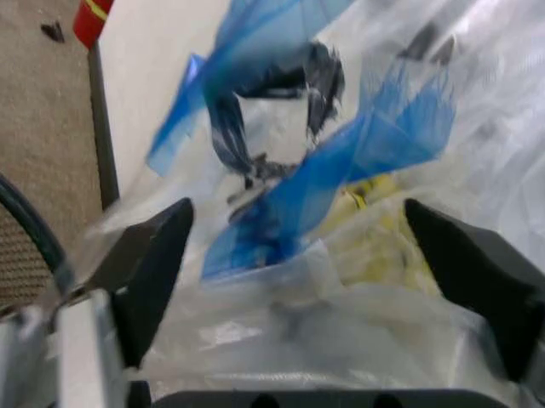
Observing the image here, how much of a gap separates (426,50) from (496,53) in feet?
0.123

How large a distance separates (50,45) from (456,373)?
2.959 ft

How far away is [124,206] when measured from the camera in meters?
0.459

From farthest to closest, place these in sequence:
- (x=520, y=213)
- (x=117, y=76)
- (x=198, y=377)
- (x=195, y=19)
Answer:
(x=117, y=76)
(x=195, y=19)
(x=198, y=377)
(x=520, y=213)

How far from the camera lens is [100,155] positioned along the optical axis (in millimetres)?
568

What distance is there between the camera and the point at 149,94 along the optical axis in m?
0.476

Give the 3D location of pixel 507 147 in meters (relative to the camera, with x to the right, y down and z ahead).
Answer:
(0.117, -0.021, 0.134)

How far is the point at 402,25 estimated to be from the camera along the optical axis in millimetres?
186

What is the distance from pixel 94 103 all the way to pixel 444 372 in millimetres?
767

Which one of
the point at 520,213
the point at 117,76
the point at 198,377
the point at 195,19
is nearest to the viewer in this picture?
the point at 520,213

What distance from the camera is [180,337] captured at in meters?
0.249

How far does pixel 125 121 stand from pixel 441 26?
51.8 cm

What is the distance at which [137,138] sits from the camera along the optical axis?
477 millimetres

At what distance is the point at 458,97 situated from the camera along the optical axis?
0.156 metres

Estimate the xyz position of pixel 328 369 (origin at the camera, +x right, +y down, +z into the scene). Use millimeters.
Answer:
(35, 74, 166)

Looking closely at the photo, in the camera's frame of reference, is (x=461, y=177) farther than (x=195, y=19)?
No

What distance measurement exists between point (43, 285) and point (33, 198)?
128 mm

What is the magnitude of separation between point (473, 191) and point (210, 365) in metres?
0.202

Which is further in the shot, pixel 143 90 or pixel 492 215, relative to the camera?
pixel 143 90

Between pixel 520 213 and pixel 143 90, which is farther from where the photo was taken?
pixel 143 90

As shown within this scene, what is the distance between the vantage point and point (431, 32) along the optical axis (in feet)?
0.579

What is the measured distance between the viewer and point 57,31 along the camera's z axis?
70.3 centimetres

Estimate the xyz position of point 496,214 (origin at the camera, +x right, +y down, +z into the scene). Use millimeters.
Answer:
(107, 3, 129)
